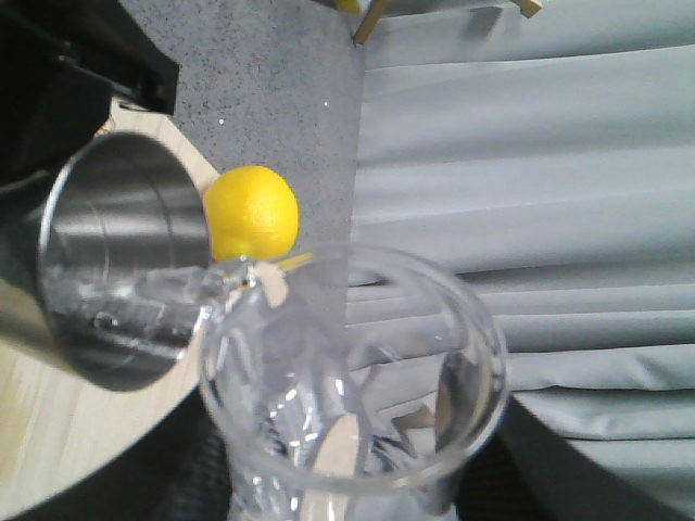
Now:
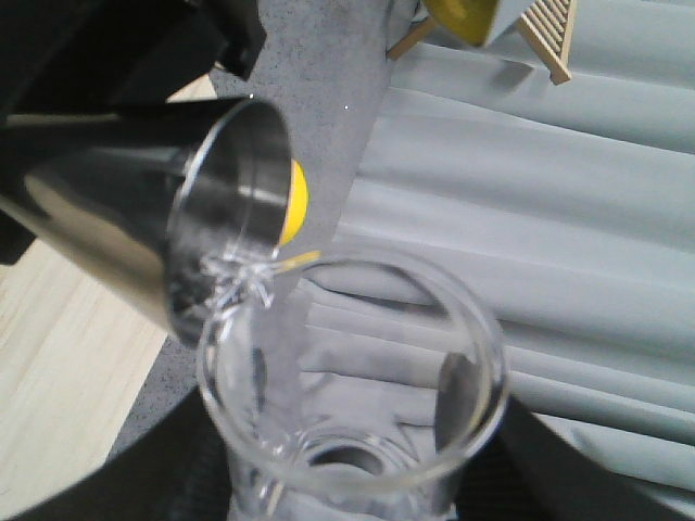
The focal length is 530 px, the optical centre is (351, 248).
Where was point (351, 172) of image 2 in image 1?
[350, 164]
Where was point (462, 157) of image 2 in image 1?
[455, 118]
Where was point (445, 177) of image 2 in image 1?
[444, 142]
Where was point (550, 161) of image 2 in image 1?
[543, 95]
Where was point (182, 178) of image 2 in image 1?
[40, 238]
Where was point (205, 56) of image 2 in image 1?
[98, 107]
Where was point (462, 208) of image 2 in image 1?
[469, 168]
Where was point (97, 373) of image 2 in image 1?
[140, 426]
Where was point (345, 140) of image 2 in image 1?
[334, 136]
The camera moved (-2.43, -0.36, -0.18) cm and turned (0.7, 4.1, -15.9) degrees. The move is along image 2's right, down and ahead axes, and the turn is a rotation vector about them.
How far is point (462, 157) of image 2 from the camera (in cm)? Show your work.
Match in image 1: (455, 118)
Lens distortion: small
Corrected for the turn = (455, 118) rotated by (-0.7, -4.1, 15.9) degrees = (446, 154)
Parallax in x = 446 - 462 = -16 px
Pixels from centre = 446 - 351 = 95 px
Depth = (focal length × move right - pixels from centre × move ahead) / parallax = (530 × (-2.43) - 95 × (-0.18)) / (-16) = (-1287.9 - (-17.1)) / (-16) = -1270.8 / (-16) = 79.4 cm
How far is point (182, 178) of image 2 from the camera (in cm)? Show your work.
Match in image 1: (40, 238)
Lens distortion: small
Corrected for the turn = (40, 238) rotated by (-0.7, -4.1, 15.9) degrees = (2, 150)
Parallax in x = 2 - 182 = -180 px
Pixels from centre = 2 - 351 = -349 px
Depth = (focal length × move right - pixels from centre × move ahead) / parallax = (530 × (-2.43) - (-349) × (-0.18)) / (-180) = (-1287.9 - 62.82) / (-180) = -1350.72 / (-180) = 7.5 cm
